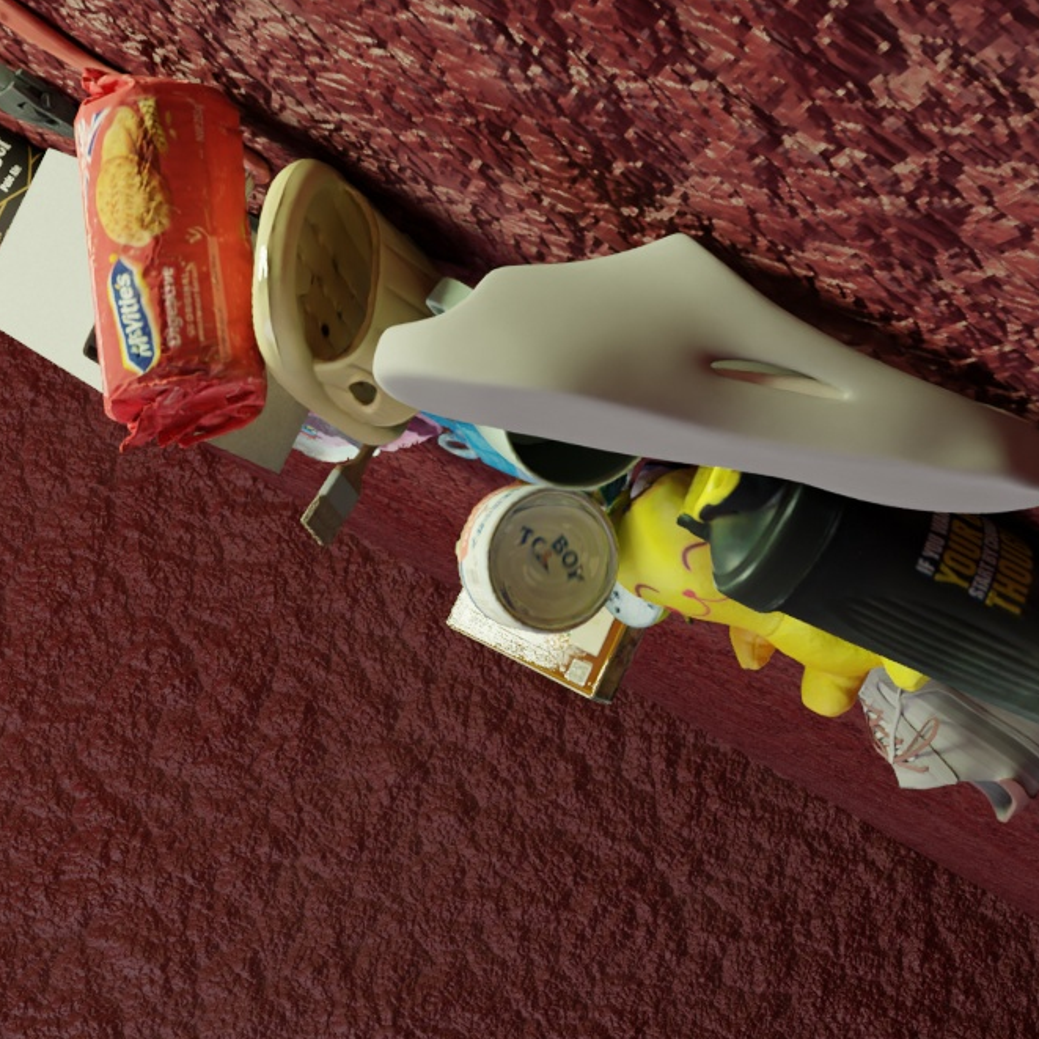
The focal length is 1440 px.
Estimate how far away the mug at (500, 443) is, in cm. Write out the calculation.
Opposite edges: (431, 292), (617, 480)
True size ≈ 12.7 cm
Size in pixels = √((617 - 431)² + (480 - 292)²) = 264 px
Distance = focal length × true size / size in pixels = 1440 × 12.7 / 264 = 69.3 cm
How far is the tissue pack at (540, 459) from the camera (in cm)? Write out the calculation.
Opposite edges: (444, 425), (636, 463)
True size ≈ 11.3 cm
Size in pixels = √((636 - 444)² + (463 - 425)²) = 196 px
Distance = focal length × true size / size in pixels = 1440 × 11.3 / 196 = 83.0 cm
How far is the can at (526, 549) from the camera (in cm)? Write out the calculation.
Opposite edges: (455, 554), (618, 554)
True size ≈ 9.2 cm
Size in pixels = 618 - 455 = 163 px
Distance = focal length × true size / size in pixels = 1440 × 9.2 / 163 = 81.3 cm
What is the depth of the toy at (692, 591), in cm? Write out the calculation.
Opposite edges: (631, 498), (850, 707)
True size ≈ 17.4 cm
Size in pixels = √((850 - 631)² + (707 - 498)²) = 303 px
Distance = focal length × true size / size in pixels = 1440 × 17.4 / 303 = 82.7 cm
